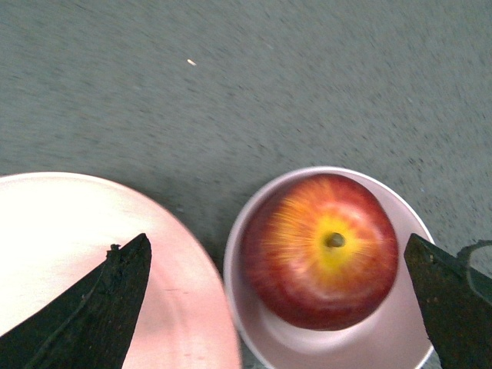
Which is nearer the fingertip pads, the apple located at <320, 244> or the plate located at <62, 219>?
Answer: apple
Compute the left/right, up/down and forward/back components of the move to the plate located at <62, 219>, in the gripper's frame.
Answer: 0.124 m to the left, 0.044 m down and 0.076 m forward
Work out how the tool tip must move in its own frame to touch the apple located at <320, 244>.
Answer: 0.023 m to the right, 0.023 m down and 0.028 m forward
